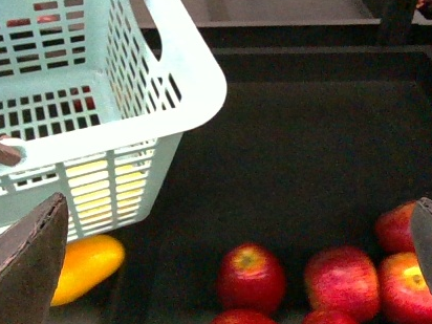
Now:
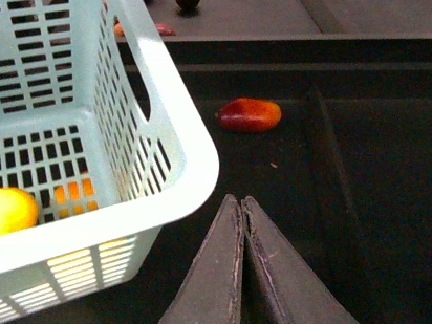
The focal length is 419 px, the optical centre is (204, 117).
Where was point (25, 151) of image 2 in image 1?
[41, 108]
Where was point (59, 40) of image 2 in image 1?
[72, 1]
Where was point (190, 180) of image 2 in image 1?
[203, 96]
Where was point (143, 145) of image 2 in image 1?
[154, 85]
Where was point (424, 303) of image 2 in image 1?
hidden
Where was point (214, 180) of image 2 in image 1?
[222, 98]
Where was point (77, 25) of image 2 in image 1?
out of view
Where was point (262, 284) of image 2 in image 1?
on the gripper
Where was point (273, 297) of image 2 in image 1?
on the gripper
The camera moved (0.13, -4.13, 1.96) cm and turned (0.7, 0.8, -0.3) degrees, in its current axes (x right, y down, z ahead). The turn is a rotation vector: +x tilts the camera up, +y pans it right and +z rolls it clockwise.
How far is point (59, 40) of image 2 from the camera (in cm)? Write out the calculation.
Same point in image 1: (72, 1)
Lens distortion: small
Without the rotation = (72, 1) rotated by (-0.7, -0.8, 0.3) degrees = (67, 5)
Shift in y = 5 - 40 = -35 px
Pixels from centre = 5 - 117 = -112 px
Depth = (focal length * move down - pixels from centre * move ahead) / shift = (419 * (-4.13) - (-112) * 1.96) / (-35) = (-1730.47 - (-219.52)) / (-35) = -1510.95 / (-35) = 43.2 cm
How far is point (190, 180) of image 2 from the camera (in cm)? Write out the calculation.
Same point in image 1: (203, 96)
Lens distortion: small
Without the rotation = (203, 96) rotated by (-0.7, -0.8, 0.3) degrees = (197, 101)
Shift in y = 101 - 180 = -79 px
Pixels from centre = 101 - 117 = -16 px
Depth = (focal length * move down - pixels from centre * move ahead) / shift = (419 * (-4.13) - (-16) * 1.96) / (-79) = (-1730.47 - (-31.36)) / (-79) = -1699.11 / (-79) = 21.5 cm
